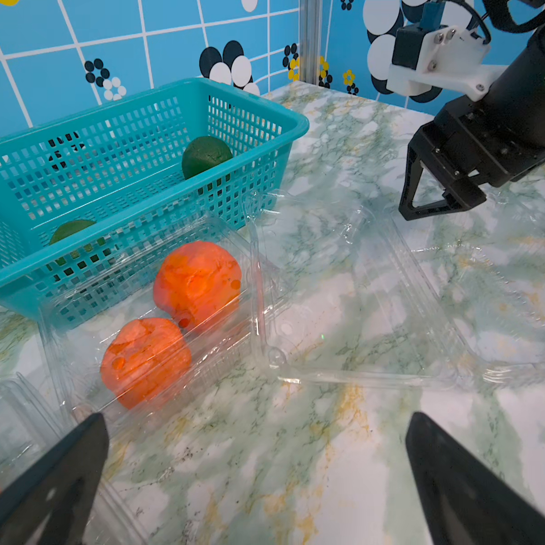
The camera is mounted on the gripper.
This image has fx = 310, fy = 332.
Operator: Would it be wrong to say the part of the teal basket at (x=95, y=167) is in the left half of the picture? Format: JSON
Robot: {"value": "no"}
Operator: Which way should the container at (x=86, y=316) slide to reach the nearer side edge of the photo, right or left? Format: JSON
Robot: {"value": "left"}
